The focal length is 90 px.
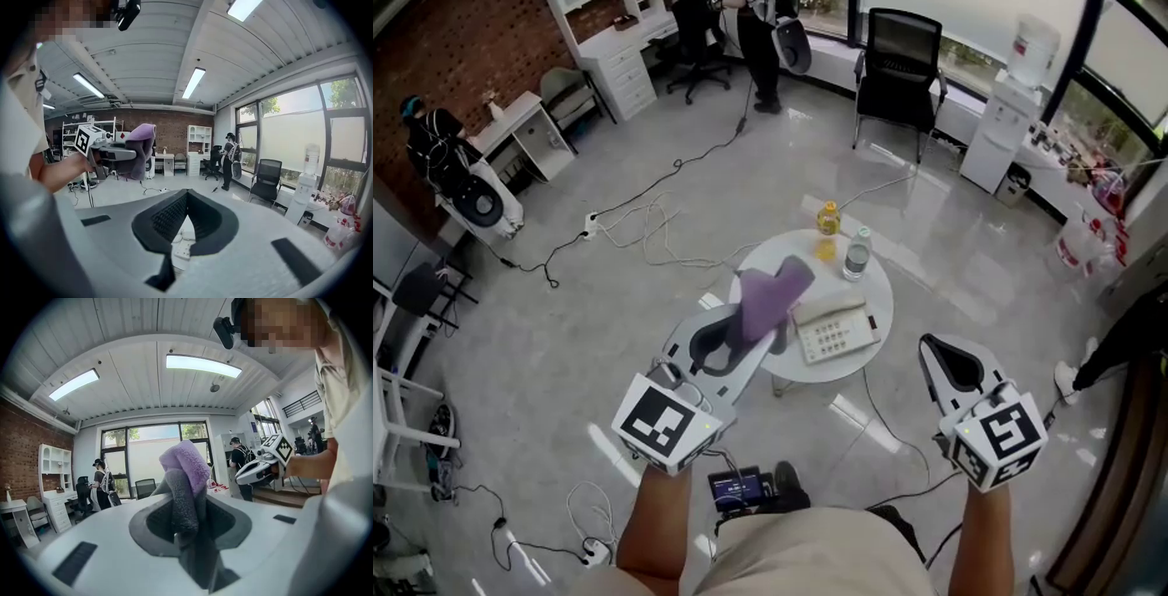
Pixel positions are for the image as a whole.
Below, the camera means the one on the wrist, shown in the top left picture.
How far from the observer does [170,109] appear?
326.1cm

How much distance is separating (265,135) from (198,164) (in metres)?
2.336

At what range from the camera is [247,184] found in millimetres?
2018

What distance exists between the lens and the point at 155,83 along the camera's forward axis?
2.156 metres

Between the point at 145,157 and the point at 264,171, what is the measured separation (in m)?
2.221

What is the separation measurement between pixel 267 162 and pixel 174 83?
309.5cm

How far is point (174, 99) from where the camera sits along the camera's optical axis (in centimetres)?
280.9

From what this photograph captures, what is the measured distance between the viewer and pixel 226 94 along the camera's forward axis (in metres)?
2.592

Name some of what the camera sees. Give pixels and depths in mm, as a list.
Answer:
- cloth [140, 149]: 218 mm

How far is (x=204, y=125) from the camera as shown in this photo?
3.805 metres

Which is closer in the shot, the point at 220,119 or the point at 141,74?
the point at 141,74

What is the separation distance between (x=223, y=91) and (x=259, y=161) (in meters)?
2.409

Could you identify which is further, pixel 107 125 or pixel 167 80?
pixel 107 125

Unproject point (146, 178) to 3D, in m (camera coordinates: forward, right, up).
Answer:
(2.636, -1.378, -1.055)

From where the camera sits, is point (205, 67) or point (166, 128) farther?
point (166, 128)

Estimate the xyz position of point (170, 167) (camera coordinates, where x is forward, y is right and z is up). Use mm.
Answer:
(3169, -642, -753)

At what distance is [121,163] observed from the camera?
206mm

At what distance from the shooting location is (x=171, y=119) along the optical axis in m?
3.440
